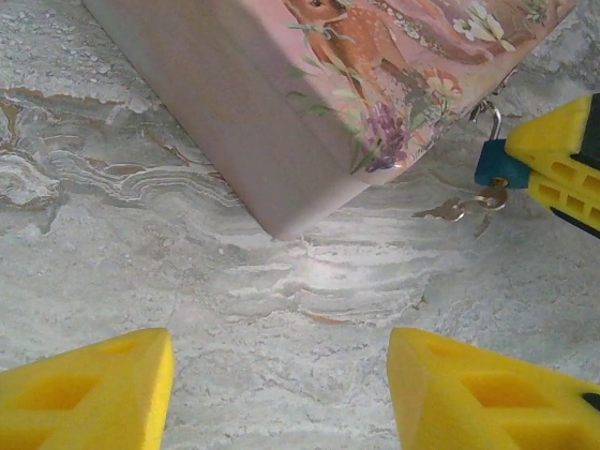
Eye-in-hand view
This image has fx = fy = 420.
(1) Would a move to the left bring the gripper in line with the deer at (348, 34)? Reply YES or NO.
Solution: NO
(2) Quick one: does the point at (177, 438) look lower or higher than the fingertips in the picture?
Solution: In the picture, the point at (177, 438) appears lower than the fingertips.
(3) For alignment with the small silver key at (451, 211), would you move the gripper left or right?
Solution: Right!
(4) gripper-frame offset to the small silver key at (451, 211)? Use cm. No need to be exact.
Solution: In the gripper frame, the offset from the fingertips to the small silver key at (451, 211) is 11 centimeters right, 5 centimeters down and 17 centimeters forward.
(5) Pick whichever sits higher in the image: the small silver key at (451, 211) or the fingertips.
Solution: In the image, the small silver key at (451, 211) appears higher than the fingertips.
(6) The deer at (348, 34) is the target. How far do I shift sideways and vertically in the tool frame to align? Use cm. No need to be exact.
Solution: To center the deer at (348, 34) on the tool axis, the gripper moves 3 centimeters right and 6 centimeters up.
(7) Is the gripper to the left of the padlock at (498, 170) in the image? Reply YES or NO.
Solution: YES
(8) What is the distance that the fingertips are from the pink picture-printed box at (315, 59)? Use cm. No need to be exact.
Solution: The fingertips are 9 centimeters from the pink picture-printed box at (315, 59).
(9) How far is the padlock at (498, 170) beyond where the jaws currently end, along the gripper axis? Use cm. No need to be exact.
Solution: That'd be 13 centimeters.
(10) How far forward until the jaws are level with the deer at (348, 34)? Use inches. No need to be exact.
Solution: Approx. 4 inches.
